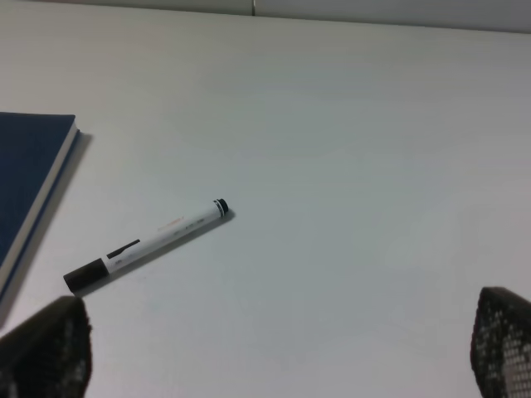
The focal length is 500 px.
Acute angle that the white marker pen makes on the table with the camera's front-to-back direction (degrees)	57
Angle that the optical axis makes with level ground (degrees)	49
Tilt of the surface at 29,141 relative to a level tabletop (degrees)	1
